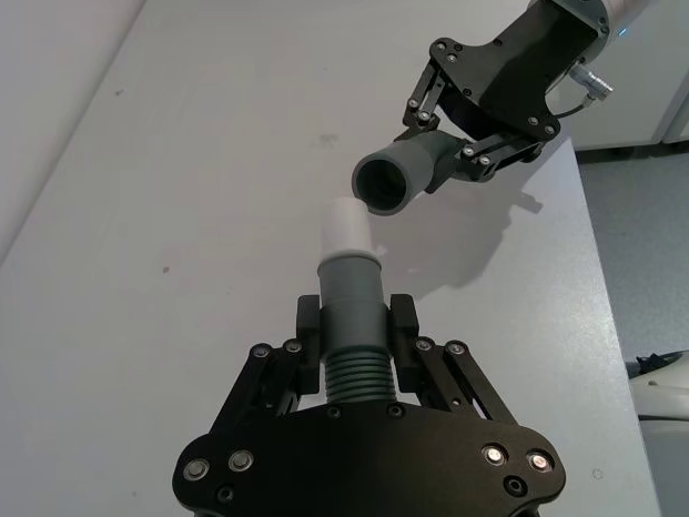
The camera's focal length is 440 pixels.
Between the spot at (588,490) and the spot at (356,492), what's the distance?
Options: 0.10 metres | 0.19 metres | 0.14 metres
0.19 metres
Which of the spot at (244,458) and the spot at (211,274) is at the front, depth-wise?
Options: the spot at (244,458) | the spot at (211,274)
the spot at (244,458)
When you look at this photo, can you tell me which of the two, the spot at (83,170) or the spot at (588,490), is positioned farther away from the camera that took it?
Options: the spot at (588,490) | the spot at (83,170)
the spot at (83,170)
What's the z-distance of the spot at (333,12) from the camera?
Options: 0.12 metres | 0.46 metres | 0.24 metres | 0.90 metres
0.46 metres
the camera and the spot at (356,492) less than 0.05 metres apart?
Options: Yes | No
No
Find the depth of the spot at (492,444).
Options: 0.11 metres | 0.07 metres
0.11 metres
The spot at (211,274) is how far from the spot at (83,170)?
Options: 0.19 metres | 0.76 metres | 0.39 metres | 0.10 metres
0.19 metres
